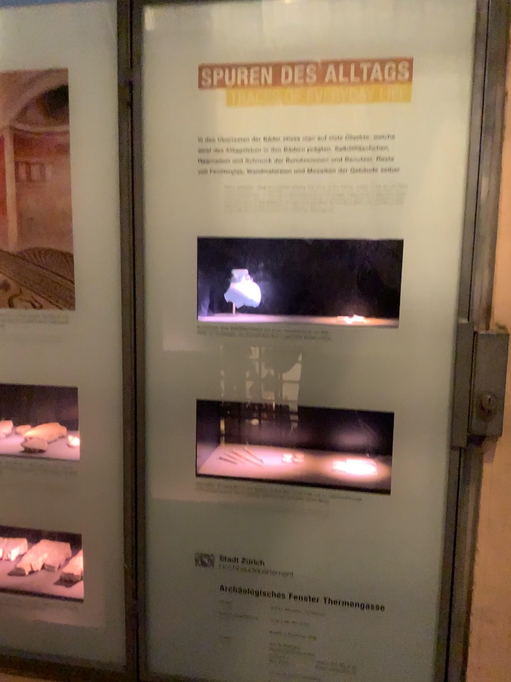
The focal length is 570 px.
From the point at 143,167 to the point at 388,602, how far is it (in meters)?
0.91

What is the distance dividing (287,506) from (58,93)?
2.88ft

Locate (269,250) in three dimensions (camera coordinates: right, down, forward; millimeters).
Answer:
(26, -147, 1009)

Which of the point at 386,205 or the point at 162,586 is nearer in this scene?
the point at 386,205

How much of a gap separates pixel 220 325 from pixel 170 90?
0.42 metres

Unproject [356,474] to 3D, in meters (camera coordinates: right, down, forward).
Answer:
(0.20, 0.27, 1.10)

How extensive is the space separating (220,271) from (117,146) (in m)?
0.32

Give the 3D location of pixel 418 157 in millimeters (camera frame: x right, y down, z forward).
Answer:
(272, -293, 945)

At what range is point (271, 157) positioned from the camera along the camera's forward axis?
99 centimetres

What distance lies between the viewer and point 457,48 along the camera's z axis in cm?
92

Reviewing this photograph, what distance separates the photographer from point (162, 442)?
109 cm

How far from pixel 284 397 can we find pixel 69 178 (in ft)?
1.88

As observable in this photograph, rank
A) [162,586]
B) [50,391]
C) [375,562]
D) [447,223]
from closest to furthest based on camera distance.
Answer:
1. [447,223]
2. [375,562]
3. [162,586]
4. [50,391]

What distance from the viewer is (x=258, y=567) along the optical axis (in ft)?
3.56

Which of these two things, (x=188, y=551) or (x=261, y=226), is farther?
(x=188, y=551)

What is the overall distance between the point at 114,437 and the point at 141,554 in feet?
0.78

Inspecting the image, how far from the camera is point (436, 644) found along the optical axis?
3.38ft

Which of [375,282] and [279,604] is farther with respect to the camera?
[279,604]

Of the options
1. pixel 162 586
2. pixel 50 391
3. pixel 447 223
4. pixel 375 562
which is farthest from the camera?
pixel 50 391

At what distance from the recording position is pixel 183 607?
112cm

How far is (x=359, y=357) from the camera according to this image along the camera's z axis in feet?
3.29

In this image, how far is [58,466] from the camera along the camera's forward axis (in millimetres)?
1148

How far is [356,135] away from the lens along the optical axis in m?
0.96
